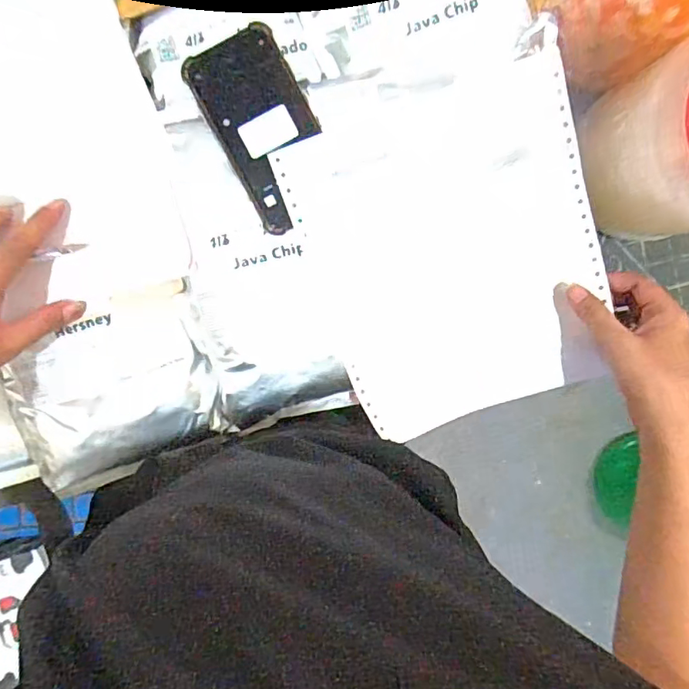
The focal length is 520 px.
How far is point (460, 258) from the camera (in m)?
0.44
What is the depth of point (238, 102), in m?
0.42
